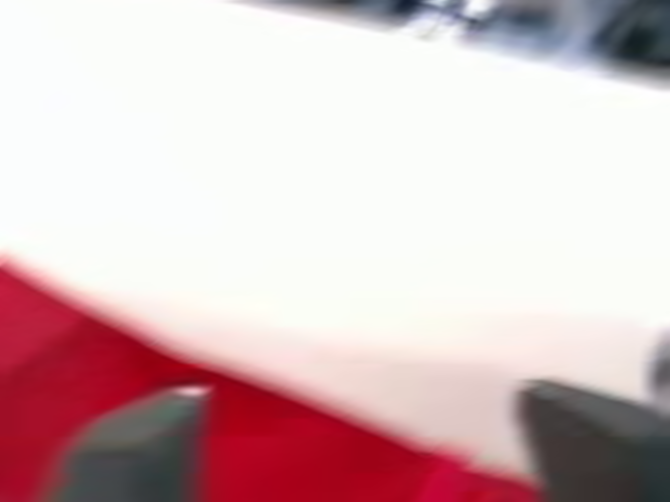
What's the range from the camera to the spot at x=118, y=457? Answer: around 7.4 cm
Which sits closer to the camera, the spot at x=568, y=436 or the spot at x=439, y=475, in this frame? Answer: the spot at x=568, y=436
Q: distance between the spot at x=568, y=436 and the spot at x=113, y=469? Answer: around 4.5 cm
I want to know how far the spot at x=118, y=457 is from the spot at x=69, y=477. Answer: around 0.4 cm
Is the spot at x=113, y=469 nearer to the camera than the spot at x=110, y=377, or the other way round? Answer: the spot at x=113, y=469
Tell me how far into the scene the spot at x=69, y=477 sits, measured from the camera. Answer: around 7.1 cm
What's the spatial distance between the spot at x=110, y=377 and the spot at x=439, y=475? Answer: around 8.2 cm
